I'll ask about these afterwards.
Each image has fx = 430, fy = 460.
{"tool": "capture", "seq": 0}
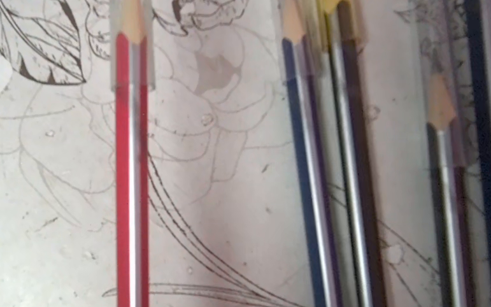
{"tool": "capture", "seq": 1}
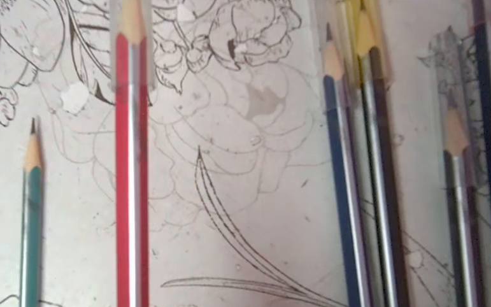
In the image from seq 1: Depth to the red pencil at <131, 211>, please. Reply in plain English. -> 8.6 centimetres.
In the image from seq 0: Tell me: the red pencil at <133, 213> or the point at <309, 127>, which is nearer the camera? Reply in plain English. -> The red pencil at <133, 213>, I think.
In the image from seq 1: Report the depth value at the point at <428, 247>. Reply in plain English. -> Maybe 15.8 centimetres.
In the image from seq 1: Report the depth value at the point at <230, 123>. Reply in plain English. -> 16.2 centimetres from the camera.
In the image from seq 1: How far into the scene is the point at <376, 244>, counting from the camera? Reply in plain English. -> Approximately 15.7 centimetres.
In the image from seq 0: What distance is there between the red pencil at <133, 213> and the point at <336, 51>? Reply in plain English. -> approx 7.4 centimetres
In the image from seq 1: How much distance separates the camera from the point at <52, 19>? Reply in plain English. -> Looks like 16.7 centimetres.
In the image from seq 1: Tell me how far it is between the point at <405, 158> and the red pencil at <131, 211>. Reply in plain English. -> I get 10.7 centimetres.
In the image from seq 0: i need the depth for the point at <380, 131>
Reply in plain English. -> I'd estimate 13.6 centimetres.
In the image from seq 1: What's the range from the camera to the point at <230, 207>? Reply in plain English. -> 15.6 centimetres.
